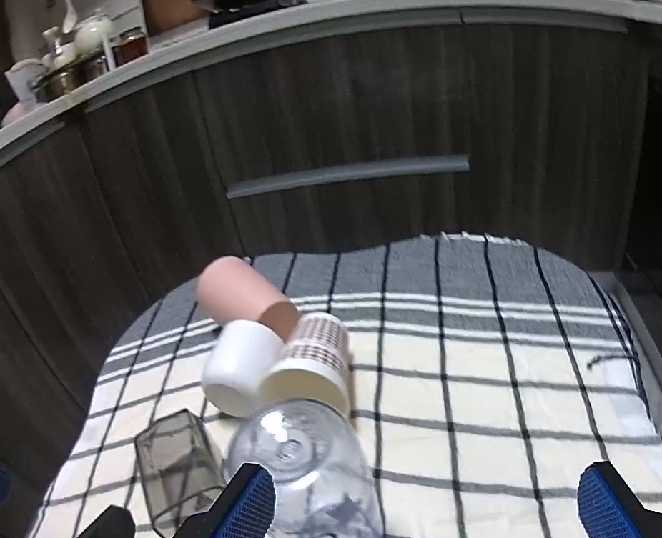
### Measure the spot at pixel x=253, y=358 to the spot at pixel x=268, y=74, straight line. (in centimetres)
75cm

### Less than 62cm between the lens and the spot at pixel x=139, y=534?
Yes.

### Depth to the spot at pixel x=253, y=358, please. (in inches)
About 14in.

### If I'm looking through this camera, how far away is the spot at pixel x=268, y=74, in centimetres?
Roughly 91cm from the viewpoint.

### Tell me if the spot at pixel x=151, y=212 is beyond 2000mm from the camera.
No.

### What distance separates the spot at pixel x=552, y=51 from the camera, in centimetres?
I'd estimate 76cm.

